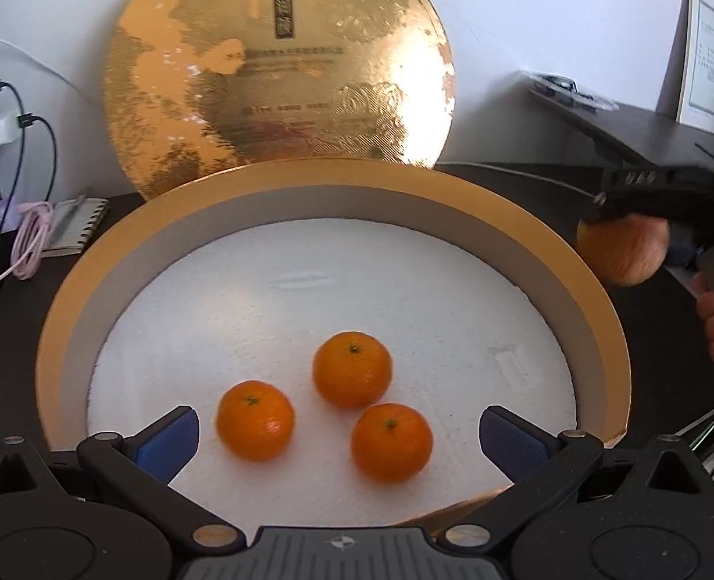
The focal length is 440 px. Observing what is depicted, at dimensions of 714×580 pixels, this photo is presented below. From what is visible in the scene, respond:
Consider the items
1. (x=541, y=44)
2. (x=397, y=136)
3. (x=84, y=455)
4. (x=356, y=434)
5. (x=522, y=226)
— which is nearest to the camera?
(x=84, y=455)

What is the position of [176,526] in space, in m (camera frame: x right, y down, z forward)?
(-0.030, 0.039, 0.059)

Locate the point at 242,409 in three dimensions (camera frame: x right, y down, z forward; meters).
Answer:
(-0.061, 0.063, 0.218)

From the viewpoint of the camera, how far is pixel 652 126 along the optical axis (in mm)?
499

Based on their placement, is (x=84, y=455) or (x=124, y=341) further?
(x=124, y=341)

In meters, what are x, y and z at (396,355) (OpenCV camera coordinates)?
(0.028, 0.046, 0.302)

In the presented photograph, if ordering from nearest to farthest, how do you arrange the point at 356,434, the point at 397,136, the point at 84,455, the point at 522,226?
the point at 84,455
the point at 356,434
the point at 522,226
the point at 397,136

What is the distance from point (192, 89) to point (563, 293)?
37.4cm

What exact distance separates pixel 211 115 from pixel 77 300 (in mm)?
220

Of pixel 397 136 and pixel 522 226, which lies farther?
pixel 397 136

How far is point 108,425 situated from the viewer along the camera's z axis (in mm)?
238

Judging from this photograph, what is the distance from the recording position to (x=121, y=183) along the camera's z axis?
49.6 cm

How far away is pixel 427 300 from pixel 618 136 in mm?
319

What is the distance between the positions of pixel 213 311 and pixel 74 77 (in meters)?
0.360

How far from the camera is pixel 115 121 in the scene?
0.346 meters

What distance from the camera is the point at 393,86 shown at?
0.416 m

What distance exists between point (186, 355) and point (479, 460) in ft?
0.688

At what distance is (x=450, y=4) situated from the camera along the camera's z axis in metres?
0.458

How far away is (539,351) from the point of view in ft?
1.021

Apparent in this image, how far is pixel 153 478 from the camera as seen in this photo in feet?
0.239

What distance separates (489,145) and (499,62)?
0.132m

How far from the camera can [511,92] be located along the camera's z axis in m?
0.560

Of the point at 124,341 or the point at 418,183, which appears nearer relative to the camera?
the point at 124,341
